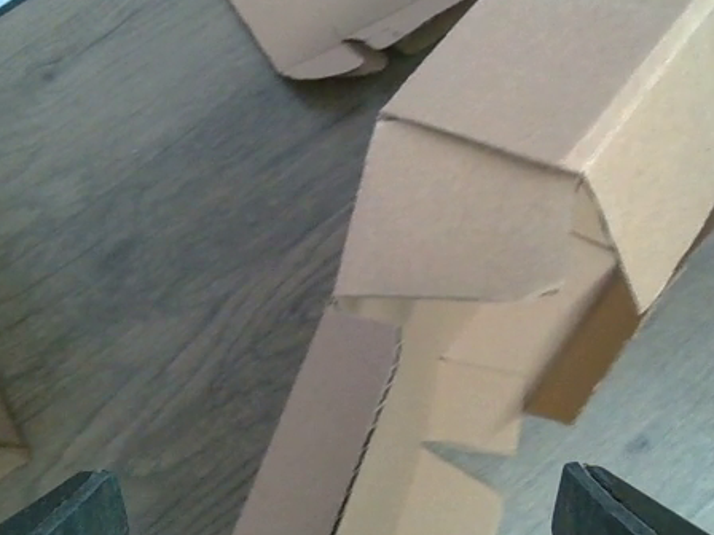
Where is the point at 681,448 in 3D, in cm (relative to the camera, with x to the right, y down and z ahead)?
(20.0, 11.1, 38.6)

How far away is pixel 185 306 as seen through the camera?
442 millimetres

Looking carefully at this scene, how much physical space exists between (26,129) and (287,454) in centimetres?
46.0

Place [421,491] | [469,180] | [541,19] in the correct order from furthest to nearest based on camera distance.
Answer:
[421,491] > [541,19] > [469,180]

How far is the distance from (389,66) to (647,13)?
14.28 inches

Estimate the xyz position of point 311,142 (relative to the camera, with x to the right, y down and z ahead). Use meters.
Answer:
(-0.036, -0.097, 0.487)

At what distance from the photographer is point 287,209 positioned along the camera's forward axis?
0.466 meters

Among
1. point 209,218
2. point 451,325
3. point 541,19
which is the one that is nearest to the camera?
point 541,19

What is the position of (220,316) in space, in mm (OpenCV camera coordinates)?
(-96, 34, 438)

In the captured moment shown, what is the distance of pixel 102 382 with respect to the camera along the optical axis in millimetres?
425

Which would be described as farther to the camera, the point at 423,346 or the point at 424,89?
the point at 423,346

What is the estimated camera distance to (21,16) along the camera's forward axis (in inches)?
22.05

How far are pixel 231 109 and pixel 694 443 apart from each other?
1.334ft

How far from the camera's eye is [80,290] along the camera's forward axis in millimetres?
453

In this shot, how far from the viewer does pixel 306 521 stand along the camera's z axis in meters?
0.162

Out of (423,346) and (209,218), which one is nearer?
(423,346)

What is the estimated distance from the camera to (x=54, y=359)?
434 millimetres

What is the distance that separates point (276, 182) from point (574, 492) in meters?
0.409

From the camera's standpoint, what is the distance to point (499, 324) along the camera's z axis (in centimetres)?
42.1

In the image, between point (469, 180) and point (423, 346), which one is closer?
point (469, 180)

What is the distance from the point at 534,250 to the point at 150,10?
51.7 cm

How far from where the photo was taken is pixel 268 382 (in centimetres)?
41.8

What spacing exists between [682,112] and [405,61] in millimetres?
372
